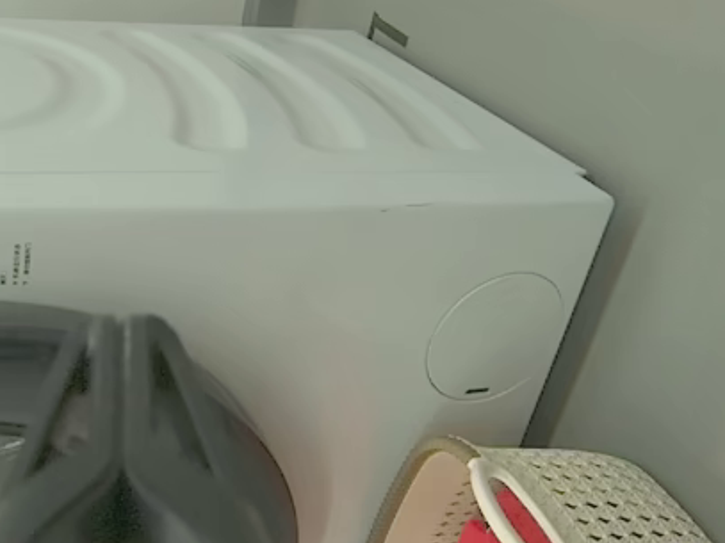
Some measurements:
sensor-to-surface at (693, 479) distance - 21 inches.
the surface at (711, 445) z-depth - 20 inches.
lens-to-surface at (373, 478) distance - 22 inches.
depth reading for the surface at (688, 244) - 21 inches.
the surface at (716, 79) depth - 21 inches.
depth to the surface at (702, 364) - 21 inches.
camera range to the surface at (642, 269) - 23 inches.
the surface at (693, 479) to the surface at (688, 244) straight line - 5 inches.
